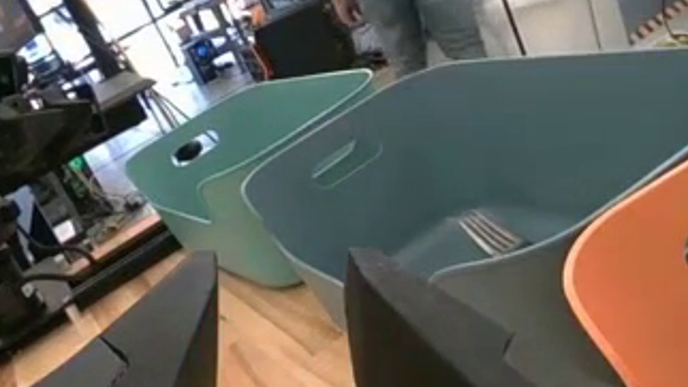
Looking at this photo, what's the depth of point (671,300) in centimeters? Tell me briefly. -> Looks like 26.6 cm.
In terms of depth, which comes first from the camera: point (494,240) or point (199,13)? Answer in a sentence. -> Point (494,240) is closer to the camera.
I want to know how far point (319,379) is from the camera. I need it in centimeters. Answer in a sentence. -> That's 45.2 cm.
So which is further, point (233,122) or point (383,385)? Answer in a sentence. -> Point (233,122), it's more distant.
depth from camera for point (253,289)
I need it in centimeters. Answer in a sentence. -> The camera is 60.1 cm from point (253,289).
